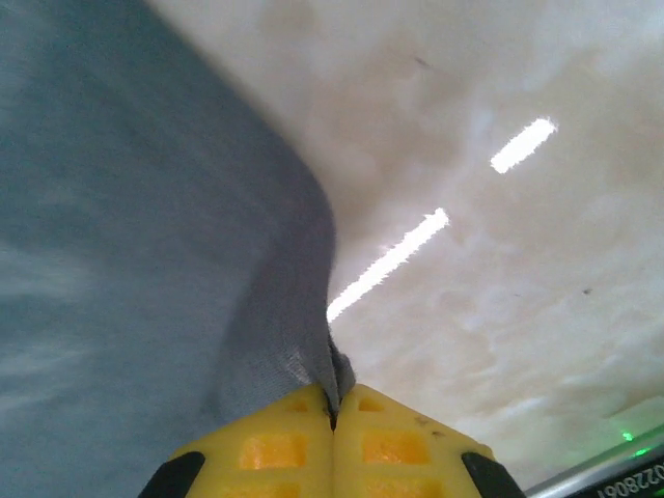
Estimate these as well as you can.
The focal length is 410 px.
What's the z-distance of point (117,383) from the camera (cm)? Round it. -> About 16cm.
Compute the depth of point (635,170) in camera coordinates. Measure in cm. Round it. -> The depth is 11cm.
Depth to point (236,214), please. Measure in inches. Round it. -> Close to 5in.
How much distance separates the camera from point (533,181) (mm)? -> 112mm.
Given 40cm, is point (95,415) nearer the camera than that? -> yes
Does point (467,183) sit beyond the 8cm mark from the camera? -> yes
